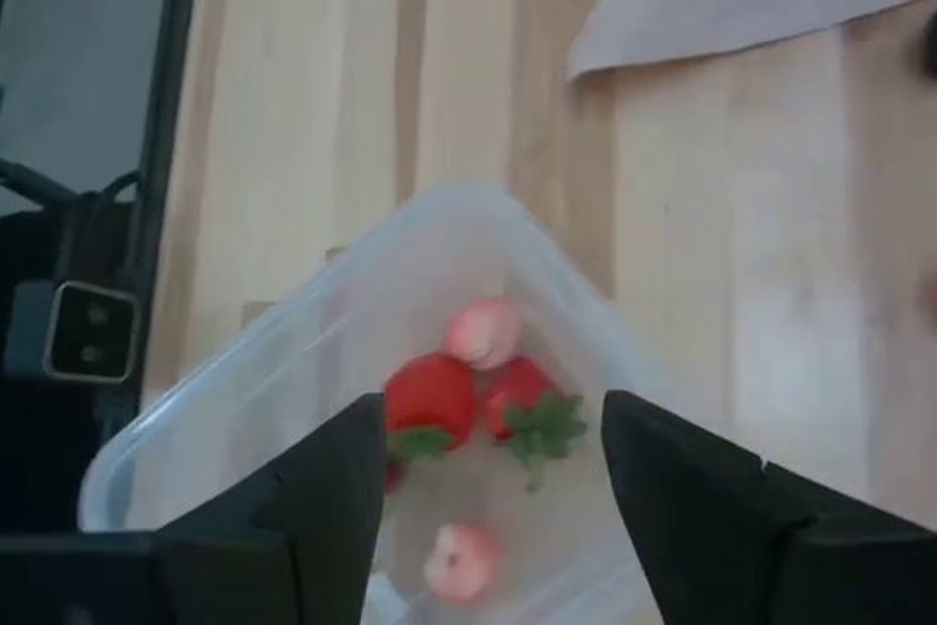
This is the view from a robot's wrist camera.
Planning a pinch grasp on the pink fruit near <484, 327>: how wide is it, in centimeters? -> Approximately 2.8cm.
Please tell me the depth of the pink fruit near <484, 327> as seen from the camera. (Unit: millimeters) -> The camera is 223mm from the pink fruit near <484, 327>.
